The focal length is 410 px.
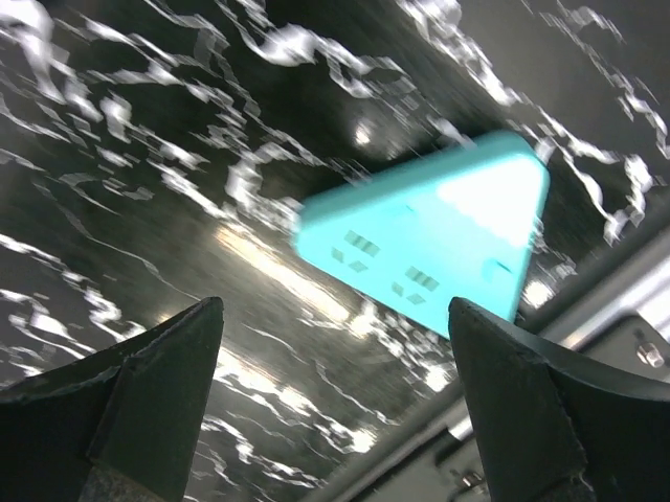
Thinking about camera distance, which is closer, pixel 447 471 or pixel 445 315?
pixel 445 315

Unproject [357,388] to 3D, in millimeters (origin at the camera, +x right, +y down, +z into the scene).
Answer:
(14, 102, 314)

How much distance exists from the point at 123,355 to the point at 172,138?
0.567ft

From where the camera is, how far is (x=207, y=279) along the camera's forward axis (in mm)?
271

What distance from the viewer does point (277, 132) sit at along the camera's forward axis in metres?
0.23

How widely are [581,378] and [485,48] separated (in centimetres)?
20.1

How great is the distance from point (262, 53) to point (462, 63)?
10.9 centimetres

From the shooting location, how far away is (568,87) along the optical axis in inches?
9.06

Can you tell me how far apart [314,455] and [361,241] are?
214mm

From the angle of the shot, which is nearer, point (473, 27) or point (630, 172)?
point (473, 27)

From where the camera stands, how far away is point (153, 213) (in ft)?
0.82

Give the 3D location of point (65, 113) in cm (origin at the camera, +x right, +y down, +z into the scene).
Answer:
(-15.2, -7.9, 22.5)

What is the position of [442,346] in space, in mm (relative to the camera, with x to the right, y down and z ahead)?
(76, 67, 301)

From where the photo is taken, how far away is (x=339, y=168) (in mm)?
244

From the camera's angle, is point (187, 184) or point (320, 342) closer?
point (187, 184)

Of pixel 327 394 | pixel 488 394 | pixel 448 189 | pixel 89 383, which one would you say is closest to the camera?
pixel 89 383

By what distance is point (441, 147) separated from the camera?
0.24 meters

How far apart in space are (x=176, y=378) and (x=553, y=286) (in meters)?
0.26

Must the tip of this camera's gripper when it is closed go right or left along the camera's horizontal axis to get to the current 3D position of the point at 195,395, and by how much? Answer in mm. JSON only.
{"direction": "left", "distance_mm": 41}

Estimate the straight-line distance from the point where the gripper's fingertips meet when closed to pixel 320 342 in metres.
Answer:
0.15

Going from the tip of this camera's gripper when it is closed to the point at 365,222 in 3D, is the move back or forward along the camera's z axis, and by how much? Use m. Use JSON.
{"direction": "forward", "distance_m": 0.070}

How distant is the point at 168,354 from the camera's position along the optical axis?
0.338ft

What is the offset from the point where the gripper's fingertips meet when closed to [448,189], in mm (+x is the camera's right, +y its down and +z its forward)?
(57, -52, 57)

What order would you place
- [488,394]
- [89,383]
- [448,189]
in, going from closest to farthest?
[89,383] → [488,394] → [448,189]

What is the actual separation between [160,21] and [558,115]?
225mm

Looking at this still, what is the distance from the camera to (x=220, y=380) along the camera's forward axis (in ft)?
1.00

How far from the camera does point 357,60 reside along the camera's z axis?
0.723 ft
